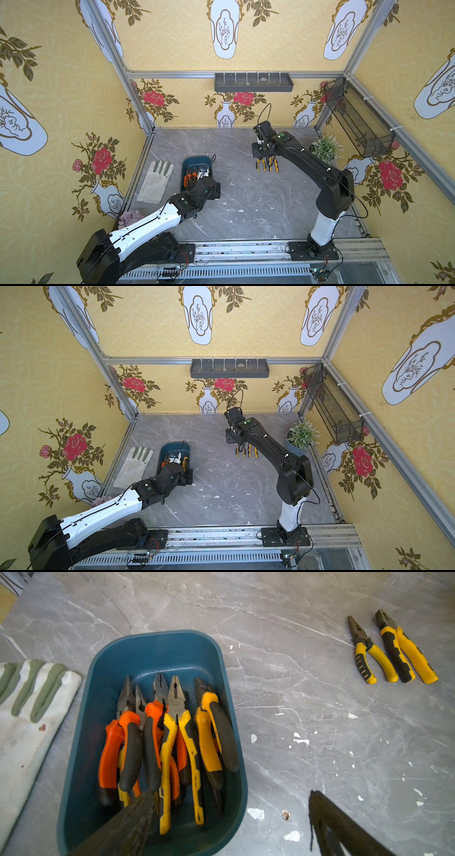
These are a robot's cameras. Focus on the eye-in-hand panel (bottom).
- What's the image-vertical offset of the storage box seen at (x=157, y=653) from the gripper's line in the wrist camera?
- 5.0 cm up
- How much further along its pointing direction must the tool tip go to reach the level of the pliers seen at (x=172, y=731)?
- 10.1 cm
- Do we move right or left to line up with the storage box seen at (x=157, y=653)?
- left
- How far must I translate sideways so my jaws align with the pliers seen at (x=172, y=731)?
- 6.9 cm left
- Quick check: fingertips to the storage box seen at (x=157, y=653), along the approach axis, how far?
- 18.9 cm
